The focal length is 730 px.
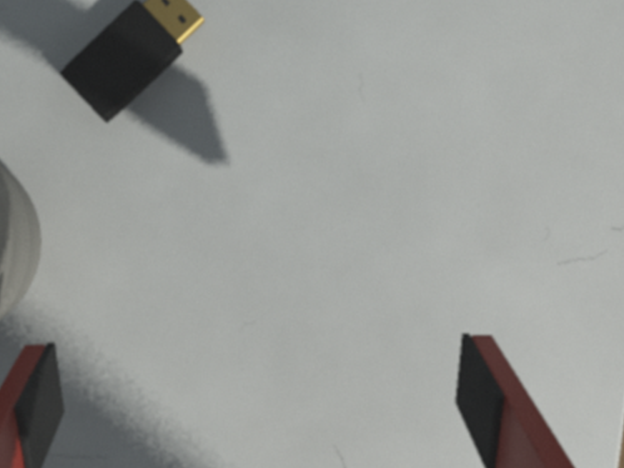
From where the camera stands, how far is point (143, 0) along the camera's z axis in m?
0.228

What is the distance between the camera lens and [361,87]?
23.2 centimetres

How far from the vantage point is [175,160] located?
227 millimetres

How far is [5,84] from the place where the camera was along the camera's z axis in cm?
22.4

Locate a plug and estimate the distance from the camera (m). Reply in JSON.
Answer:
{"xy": [132, 50], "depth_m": 0.220}

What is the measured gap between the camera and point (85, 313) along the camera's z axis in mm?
224

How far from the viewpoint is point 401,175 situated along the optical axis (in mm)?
232

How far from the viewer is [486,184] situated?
9.20 inches

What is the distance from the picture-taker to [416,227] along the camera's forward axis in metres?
0.232
